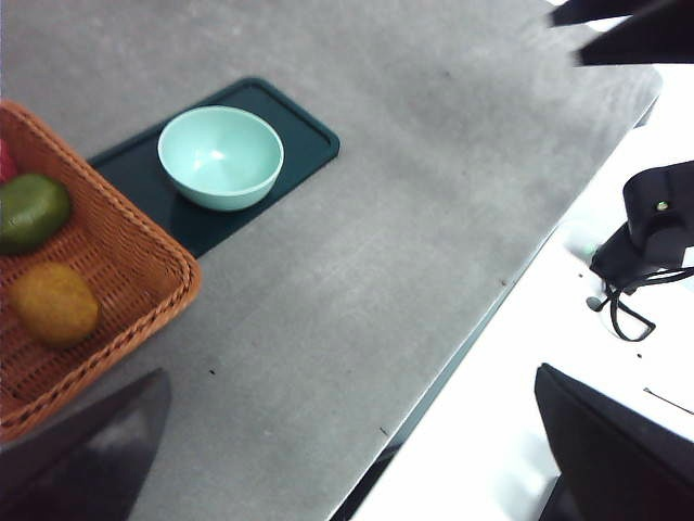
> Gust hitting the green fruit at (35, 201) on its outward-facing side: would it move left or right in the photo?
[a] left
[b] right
[b]
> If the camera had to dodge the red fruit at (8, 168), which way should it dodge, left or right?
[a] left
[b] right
[b]
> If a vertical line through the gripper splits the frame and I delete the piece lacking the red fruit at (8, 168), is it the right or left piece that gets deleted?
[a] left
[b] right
[b]
